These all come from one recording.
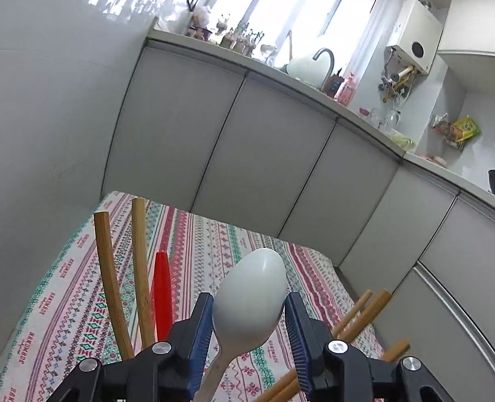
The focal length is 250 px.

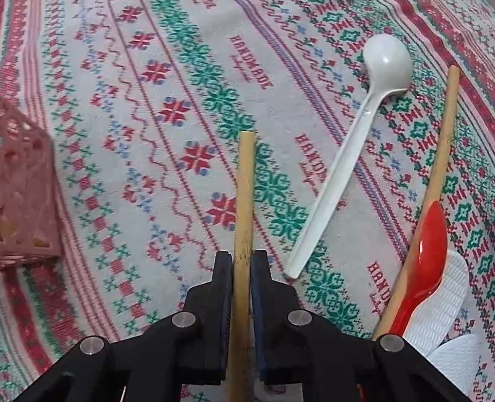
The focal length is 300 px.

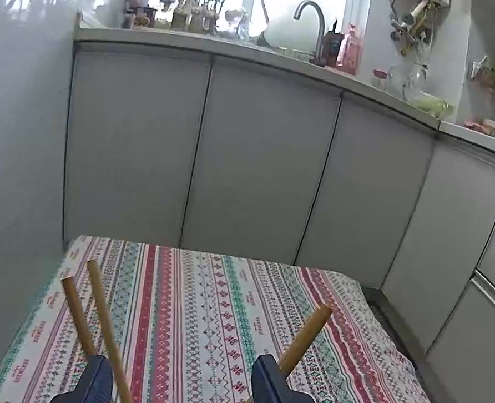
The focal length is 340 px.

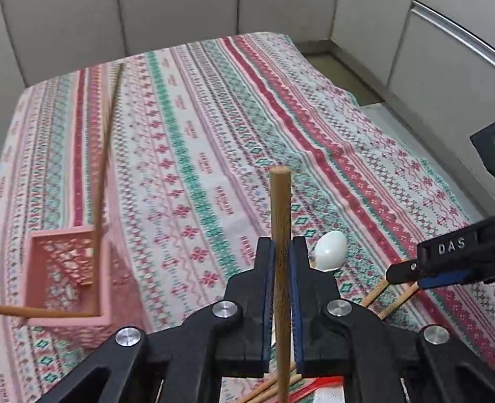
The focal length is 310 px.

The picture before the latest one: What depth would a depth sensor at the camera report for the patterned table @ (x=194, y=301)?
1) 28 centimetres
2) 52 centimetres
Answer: 2
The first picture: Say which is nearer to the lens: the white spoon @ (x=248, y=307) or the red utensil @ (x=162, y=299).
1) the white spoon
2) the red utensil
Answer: 1
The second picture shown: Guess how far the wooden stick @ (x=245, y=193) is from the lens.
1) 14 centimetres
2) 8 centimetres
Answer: 1
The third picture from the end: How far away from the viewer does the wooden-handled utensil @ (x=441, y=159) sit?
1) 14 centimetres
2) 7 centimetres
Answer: 1
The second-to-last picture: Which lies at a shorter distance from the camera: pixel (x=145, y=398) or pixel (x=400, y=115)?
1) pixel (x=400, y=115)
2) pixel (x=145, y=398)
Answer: 2
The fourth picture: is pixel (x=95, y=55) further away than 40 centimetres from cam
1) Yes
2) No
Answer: 1
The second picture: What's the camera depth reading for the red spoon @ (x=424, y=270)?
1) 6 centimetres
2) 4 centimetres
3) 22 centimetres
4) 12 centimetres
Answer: 4
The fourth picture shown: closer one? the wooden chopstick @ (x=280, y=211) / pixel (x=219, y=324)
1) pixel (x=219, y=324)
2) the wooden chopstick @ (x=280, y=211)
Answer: 1
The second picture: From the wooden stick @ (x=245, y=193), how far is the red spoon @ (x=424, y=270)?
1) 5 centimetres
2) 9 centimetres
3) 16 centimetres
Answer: 2
